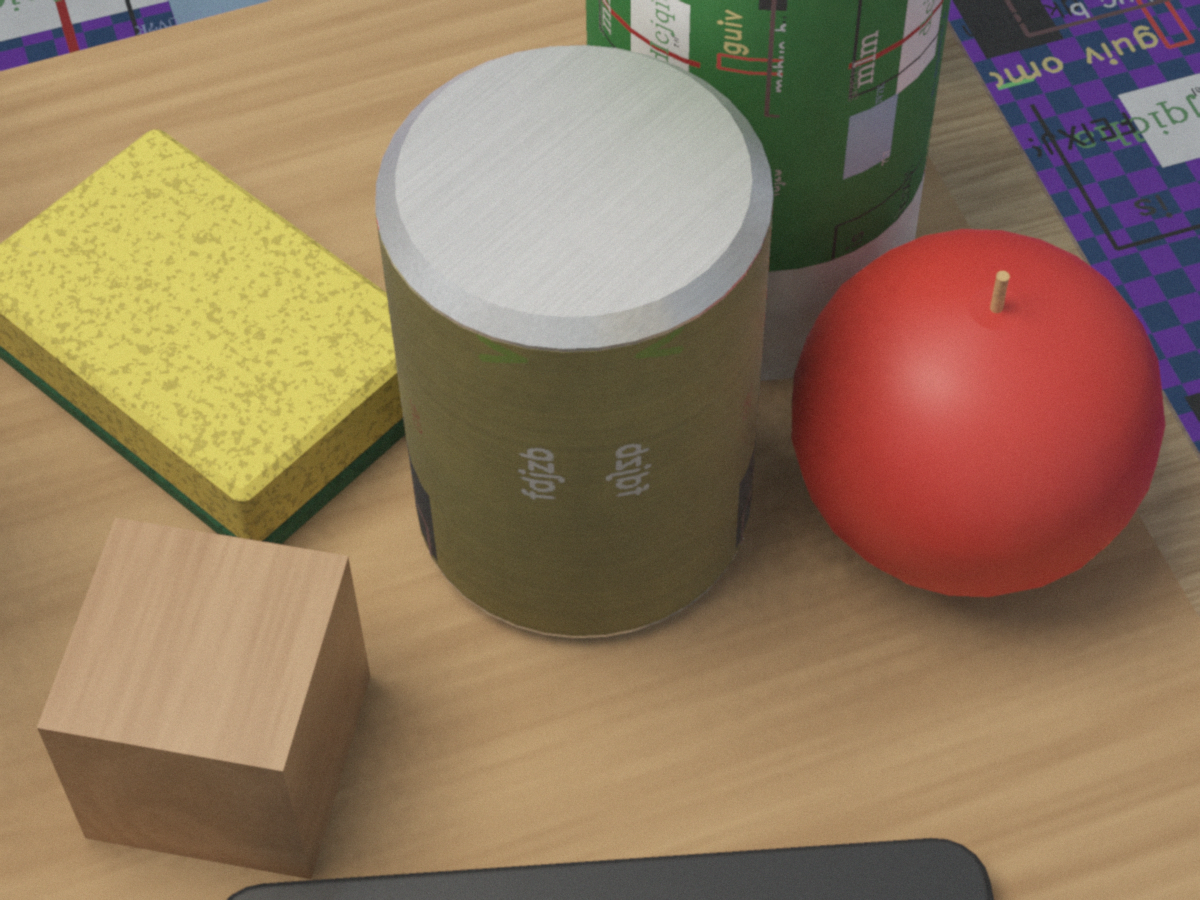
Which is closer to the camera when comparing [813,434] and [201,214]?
[813,434]

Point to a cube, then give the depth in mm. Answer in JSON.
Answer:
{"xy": [209, 697], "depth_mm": 453}

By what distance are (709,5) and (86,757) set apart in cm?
18.6

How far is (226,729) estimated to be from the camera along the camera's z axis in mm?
449

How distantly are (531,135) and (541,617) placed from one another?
109 millimetres

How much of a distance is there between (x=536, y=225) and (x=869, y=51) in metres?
0.082

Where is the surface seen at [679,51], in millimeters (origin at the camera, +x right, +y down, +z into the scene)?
(16, -78, 471)

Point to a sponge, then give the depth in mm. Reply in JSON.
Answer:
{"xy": [203, 340], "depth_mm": 527}

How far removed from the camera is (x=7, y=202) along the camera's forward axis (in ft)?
1.923

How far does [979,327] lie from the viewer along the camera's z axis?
47.1 centimetres

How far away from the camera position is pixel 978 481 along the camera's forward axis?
18.41 inches

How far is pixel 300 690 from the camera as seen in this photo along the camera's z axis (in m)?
0.454

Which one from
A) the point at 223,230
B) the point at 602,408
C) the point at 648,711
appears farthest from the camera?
the point at 223,230

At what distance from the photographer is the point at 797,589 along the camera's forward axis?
0.521 meters

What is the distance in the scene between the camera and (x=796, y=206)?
1.649 ft

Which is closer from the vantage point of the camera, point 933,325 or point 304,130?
point 933,325

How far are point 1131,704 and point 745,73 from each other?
15.5 centimetres

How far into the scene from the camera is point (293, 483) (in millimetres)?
517

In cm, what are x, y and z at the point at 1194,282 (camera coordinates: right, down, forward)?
(34.7, -9.8, 140.2)
